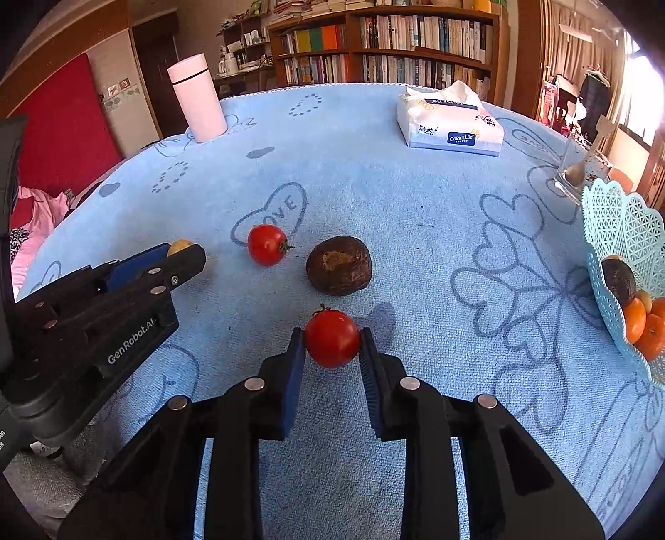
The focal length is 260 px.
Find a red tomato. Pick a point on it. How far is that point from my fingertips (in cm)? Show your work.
Where the fingertips would meet: at (331, 342), depth ~ 12.9 cm
Red tomato: at (331, 332), depth ~ 11.0 cm
Forward = object depth - fingertip depth = 11.0 - 12.9 = -1.9 cm
Right of the fingertips ~ 0.0 cm
Down from the fingertips ~ -1.0 cm
Total distance = sqrt(forward**2 + right**2 + down**2) = sqrt((-1.9)**2 + 0.0**2 + (-1.0)**2) = 2.1 cm
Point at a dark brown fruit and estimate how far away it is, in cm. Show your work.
Pixel: (338, 267)
Opposite edges: (308, 277), (370, 256)
Size in the image = sqrt((370 - 308)**2 + (277 - 256)**2) = 65 px
True size ~ 3.9 cm
Depth = focal length * true size / size in the image = 260 * 3.9 / 65 = 15.6 cm
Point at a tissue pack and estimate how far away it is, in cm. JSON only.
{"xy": [451, 119], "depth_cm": 22.8}
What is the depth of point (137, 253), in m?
0.202
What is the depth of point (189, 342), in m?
0.145
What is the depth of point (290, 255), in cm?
18.2
